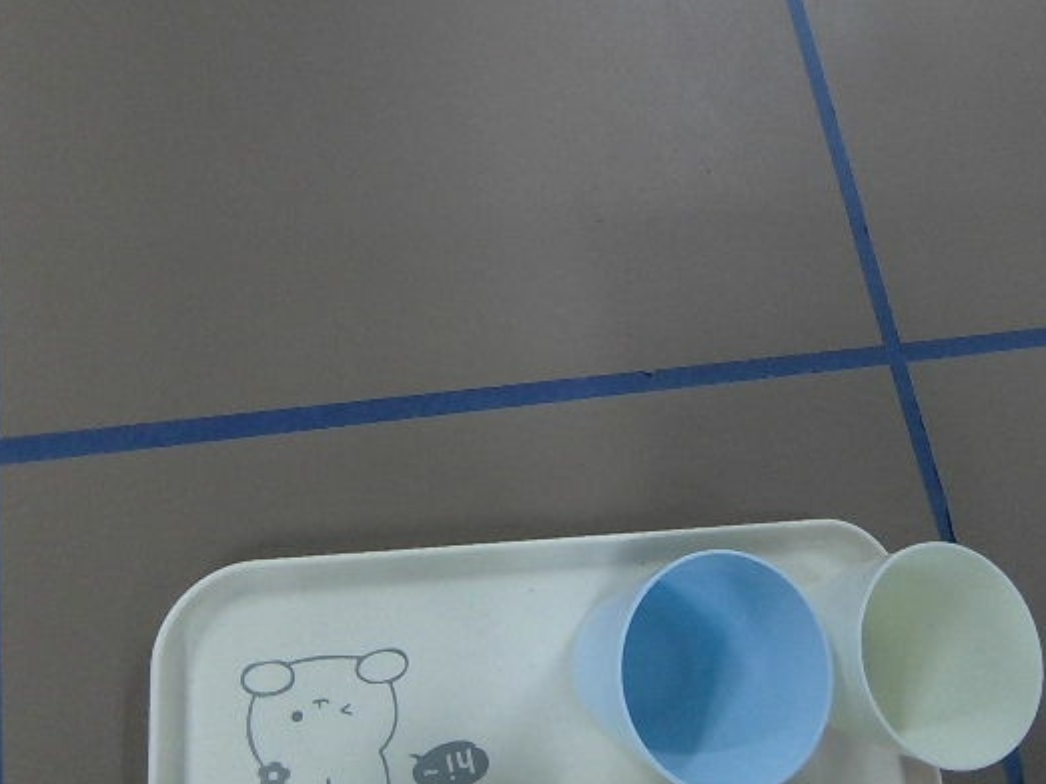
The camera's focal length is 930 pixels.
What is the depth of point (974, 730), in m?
0.342
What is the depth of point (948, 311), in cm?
48.1
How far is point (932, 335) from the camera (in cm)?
47.4
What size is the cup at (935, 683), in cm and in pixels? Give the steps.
Actual span ≈ 7.7 cm
Edges: (913, 545), (950, 769)
Apparent span = √((950 − 913)² + (769 − 545)²) = 227 px
